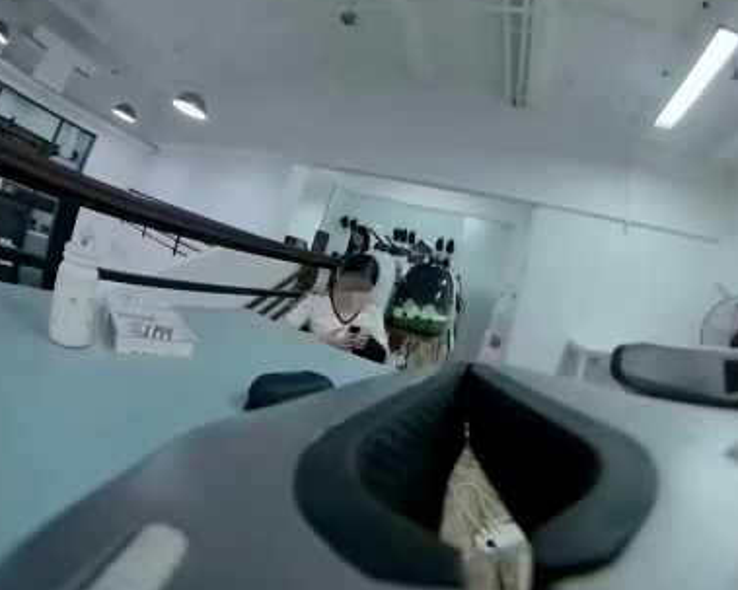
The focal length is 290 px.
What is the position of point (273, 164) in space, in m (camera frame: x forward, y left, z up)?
(4.586, 1.648, 2.024)

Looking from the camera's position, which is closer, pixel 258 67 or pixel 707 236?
pixel 707 236

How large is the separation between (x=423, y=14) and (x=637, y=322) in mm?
4245

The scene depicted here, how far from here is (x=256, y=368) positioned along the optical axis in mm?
720

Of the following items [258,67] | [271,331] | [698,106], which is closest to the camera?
[271,331]

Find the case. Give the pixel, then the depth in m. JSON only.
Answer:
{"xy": [289, 390], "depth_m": 0.569}

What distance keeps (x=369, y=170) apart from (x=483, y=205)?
222.0 cm

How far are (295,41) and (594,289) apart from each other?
502.2 cm

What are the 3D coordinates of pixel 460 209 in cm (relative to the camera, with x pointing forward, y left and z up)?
(491.6, -160.5, 151.6)

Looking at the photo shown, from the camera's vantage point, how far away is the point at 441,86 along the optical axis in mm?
3210

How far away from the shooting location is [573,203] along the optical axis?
2651 millimetres

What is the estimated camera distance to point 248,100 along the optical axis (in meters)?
4.446

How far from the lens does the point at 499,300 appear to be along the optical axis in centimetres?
429.3

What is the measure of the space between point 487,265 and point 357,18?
423.4 cm

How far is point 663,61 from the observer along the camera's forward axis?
1.218m

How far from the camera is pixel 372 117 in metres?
3.591

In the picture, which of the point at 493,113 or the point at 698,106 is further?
the point at 493,113

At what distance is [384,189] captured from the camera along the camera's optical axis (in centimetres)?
519.2
